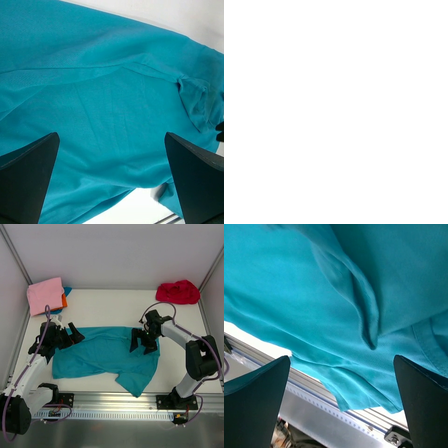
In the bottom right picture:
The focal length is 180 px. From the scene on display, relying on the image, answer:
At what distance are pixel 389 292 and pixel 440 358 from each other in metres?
0.071

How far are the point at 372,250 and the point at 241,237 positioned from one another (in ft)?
0.460

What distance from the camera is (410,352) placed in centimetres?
16.7

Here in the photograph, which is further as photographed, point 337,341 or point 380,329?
point 337,341

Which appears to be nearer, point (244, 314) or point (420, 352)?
point (420, 352)

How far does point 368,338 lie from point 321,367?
4.47 inches

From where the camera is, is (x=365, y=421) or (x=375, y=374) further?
(x=365, y=421)

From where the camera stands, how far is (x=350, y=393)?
0.282m

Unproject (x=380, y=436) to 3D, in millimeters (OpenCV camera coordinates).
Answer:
(93, 208, 369)

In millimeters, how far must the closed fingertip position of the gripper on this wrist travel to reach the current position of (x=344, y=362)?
91

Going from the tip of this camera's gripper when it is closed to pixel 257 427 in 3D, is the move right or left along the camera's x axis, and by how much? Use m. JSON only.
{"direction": "left", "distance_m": 0.045}

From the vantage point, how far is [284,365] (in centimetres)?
13.9

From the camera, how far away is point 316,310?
0.204 meters

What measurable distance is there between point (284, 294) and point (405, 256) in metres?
0.141

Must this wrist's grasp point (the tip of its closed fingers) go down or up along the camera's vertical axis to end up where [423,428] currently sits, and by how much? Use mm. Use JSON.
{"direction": "down", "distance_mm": 30}

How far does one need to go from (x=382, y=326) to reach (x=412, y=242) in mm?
70

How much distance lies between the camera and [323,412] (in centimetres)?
44.5

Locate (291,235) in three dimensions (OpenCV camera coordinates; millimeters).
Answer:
(-38, -86, 157)

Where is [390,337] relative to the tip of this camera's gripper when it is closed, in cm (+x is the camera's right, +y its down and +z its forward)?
(4.7, -1.8, 2.0)

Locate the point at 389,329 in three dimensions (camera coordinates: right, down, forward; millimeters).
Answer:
(47, -6, 161)

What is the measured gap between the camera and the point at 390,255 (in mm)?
127

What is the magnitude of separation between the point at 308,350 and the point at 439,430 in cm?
19.5

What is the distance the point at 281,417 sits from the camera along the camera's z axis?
2.561ft

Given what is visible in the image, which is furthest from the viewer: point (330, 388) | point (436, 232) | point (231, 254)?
point (330, 388)

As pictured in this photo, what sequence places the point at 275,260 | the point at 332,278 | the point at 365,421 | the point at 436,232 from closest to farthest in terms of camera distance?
the point at 436,232, the point at 332,278, the point at 275,260, the point at 365,421

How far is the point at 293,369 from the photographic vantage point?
364 mm

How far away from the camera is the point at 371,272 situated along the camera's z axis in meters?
0.139
